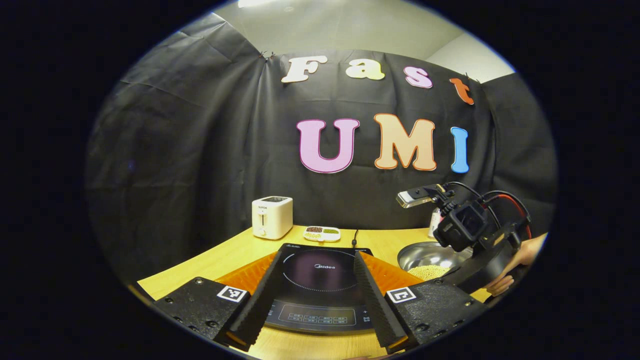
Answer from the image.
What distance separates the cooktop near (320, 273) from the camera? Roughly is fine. 12 inches
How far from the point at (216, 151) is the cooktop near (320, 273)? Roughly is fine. 29 inches
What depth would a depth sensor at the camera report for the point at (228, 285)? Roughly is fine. 3 inches
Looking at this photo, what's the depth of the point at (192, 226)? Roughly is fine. 20 inches
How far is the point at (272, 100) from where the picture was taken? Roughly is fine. 33 inches
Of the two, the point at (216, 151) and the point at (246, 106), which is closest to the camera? The point at (216, 151)
